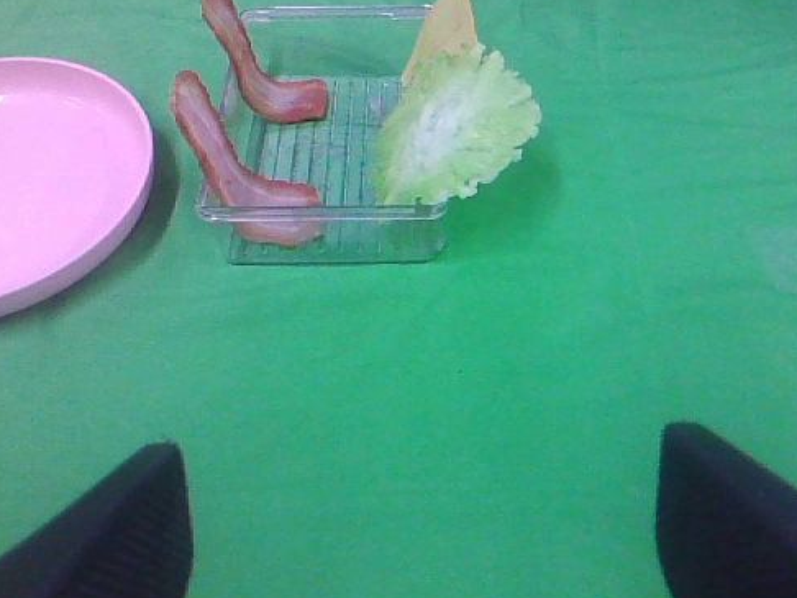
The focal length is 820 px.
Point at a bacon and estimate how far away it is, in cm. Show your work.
Position in the image: (297, 100)
Edge pixels: (201, 11), (312, 119)
Apparent span = √((312 - 201)² + (119 - 11)²) = 155 px
Physical span ≈ 9.6 cm
Depth = focal length × physical span / apparent span = 820 × 9.6 / 155 = 50.8 cm
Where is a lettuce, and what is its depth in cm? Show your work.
Position in the image: (464, 117)
Edge pixels: (376, 194), (513, 72)
Apparent span = √((513 - 376)² + (194 - 72)²) = 183 px
Physical span ≈ 10.3 cm
Depth = focal length × physical span / apparent span = 820 × 10.3 / 183 = 46.2 cm
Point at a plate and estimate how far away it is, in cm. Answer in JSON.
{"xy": [20, 158], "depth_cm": 50.7}
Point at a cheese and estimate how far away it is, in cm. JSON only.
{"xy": [450, 27], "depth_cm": 49.2}
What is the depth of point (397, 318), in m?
0.43
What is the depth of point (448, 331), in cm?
42.7
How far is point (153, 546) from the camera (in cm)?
10.3
